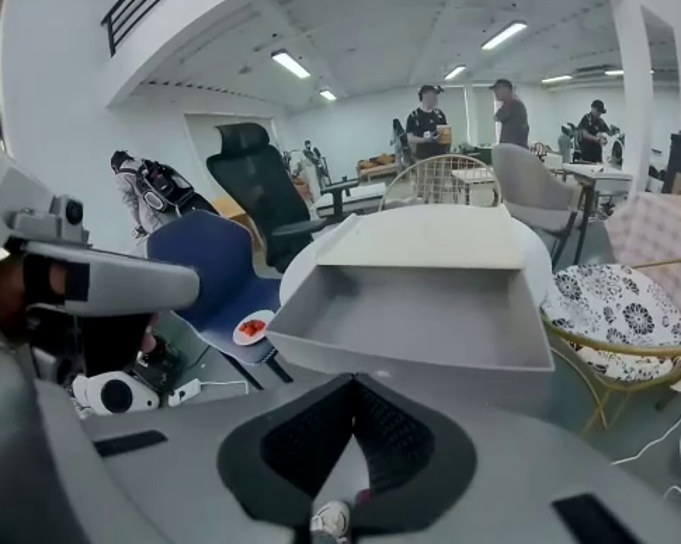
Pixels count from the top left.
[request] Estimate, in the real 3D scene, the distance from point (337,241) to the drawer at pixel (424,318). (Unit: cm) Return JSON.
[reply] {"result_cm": 15.6}
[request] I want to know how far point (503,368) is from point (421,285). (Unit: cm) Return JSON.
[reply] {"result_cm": 14.9}
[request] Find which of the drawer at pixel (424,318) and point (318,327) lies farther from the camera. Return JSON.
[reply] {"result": "point (318,327)"}
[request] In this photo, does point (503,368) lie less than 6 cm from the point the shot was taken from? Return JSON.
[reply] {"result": false}
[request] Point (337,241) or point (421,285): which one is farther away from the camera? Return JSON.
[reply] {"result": "point (337,241)"}
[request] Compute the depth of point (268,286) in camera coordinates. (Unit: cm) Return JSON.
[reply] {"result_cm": 89.4}
